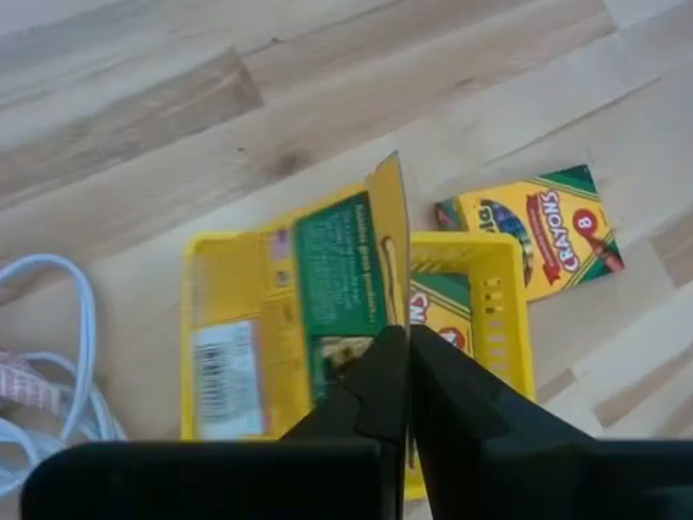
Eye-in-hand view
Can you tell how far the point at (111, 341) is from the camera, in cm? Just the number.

23.2

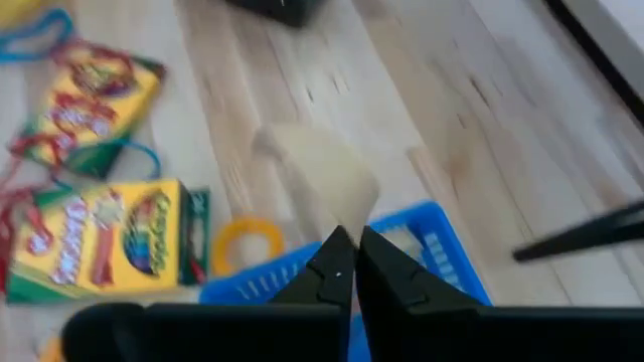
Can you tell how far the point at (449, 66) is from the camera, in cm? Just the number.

33.1

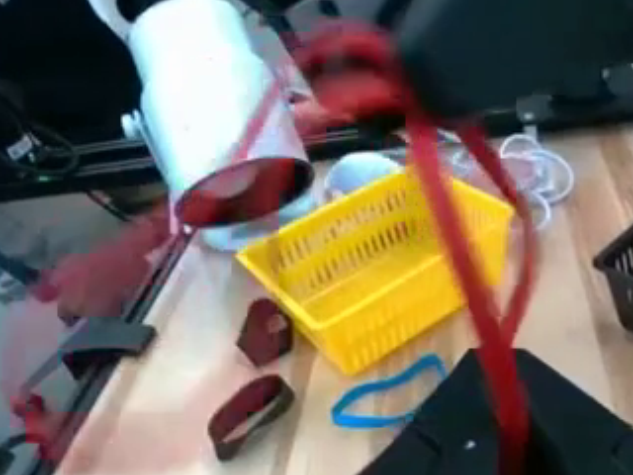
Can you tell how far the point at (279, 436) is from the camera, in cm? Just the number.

37.5

